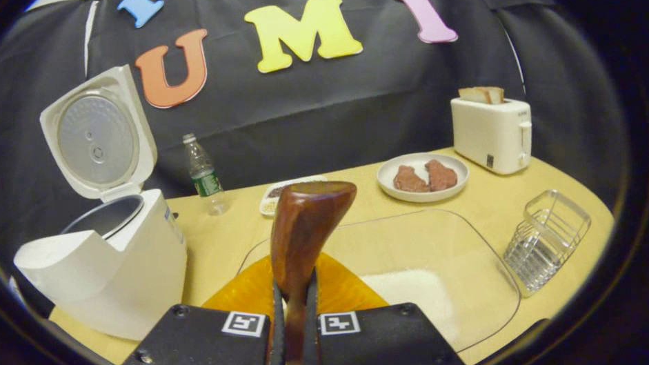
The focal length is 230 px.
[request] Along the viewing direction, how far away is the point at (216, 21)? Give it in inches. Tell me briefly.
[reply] Maybe 19.3 inches.
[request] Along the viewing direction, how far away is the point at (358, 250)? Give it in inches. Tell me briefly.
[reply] Maybe 12.4 inches.
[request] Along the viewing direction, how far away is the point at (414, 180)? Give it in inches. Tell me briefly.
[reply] Maybe 18.1 inches.
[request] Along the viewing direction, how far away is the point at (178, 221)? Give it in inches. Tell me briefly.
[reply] Maybe 19.1 inches.
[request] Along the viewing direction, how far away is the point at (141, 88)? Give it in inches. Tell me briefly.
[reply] Maybe 20.6 inches.
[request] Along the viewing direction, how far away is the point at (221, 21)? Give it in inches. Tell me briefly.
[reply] Maybe 19.4 inches.
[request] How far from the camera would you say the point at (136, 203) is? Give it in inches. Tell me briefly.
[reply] 9.1 inches from the camera.
